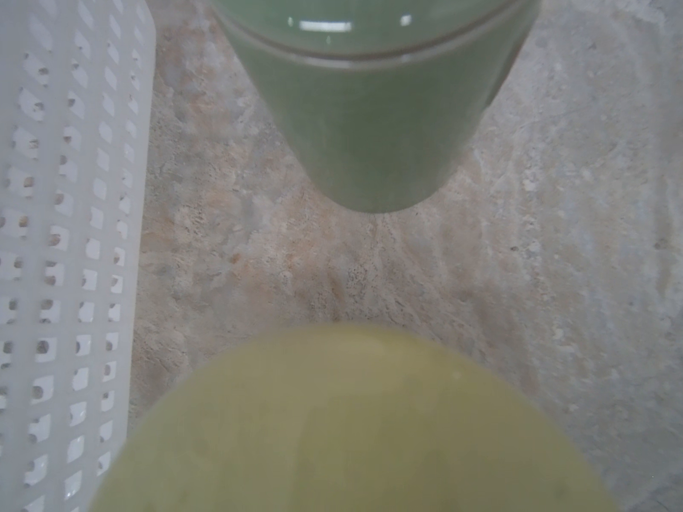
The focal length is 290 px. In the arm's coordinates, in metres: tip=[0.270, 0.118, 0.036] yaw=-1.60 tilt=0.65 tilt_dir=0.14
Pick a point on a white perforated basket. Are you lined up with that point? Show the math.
White perforated basket: at (56, 61)
Where the gripper would land if lowered vertically: (366, 407)
Offset right in the image ≈ -0.105 m
Offset up in the image ≈ 0.117 m
Image right, in the arm's axes = (cos(yaw), sin(yaw)) = (cos(-1.60), sin(-1.60)) = (-0.029, -1.000)
Image up, in the arm's axes = (-sin(yaw), cos(yaw)) = (1.000, -0.029)
Move = offset right × image right + offset up × image up = -0.105 × (-0.029, -1.000) + 0.117 × (1.000, -0.029) = (0.120, 0.102) m
Goal = tip + move = (0.270, 0.118) + (0.120, 0.102) = (0.390, 0.220) m
Distance to move = √(0.120² + 0.102²) = 0.157 m
Lined up (within 0.02 m)? 0.157 ≥ 0.02, so no
